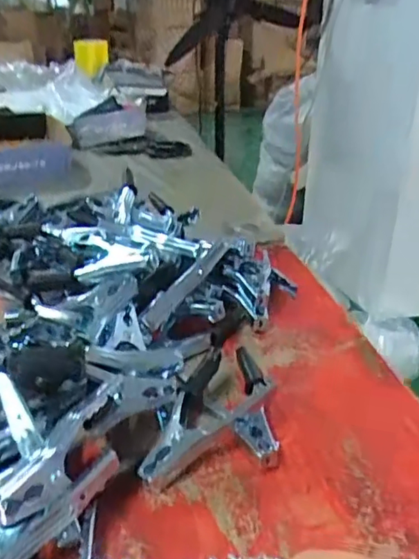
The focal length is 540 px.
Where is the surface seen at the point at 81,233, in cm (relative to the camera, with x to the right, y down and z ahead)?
(-15.7, -5.6, 66.1)

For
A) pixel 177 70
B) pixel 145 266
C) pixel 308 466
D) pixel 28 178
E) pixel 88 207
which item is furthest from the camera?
pixel 177 70

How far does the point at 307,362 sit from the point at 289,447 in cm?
13.1

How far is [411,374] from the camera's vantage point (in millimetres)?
1838

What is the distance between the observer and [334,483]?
0.440 meters

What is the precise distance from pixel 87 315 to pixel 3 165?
0.699 meters

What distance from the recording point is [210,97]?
7.219 ft

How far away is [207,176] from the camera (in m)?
1.149

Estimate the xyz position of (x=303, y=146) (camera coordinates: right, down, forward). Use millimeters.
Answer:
(447, -637, 2673)

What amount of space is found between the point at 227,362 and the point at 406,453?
0.631 ft

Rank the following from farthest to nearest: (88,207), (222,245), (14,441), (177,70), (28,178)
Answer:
(177,70) > (28,178) > (88,207) > (222,245) > (14,441)

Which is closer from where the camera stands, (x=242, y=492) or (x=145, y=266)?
(x=242, y=492)

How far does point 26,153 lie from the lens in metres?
1.106

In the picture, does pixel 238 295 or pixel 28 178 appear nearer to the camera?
pixel 238 295

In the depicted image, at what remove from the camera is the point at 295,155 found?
2.760 meters

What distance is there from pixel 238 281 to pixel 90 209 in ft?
0.831

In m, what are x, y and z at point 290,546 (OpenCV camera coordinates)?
(0.058, 0.192, 0.384)

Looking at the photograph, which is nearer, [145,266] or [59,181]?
[145,266]

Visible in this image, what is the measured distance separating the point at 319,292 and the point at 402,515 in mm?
337

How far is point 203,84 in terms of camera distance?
216.0 cm

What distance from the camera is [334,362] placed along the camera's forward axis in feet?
1.908

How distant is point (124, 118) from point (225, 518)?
1.200 metres

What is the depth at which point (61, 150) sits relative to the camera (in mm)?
1142
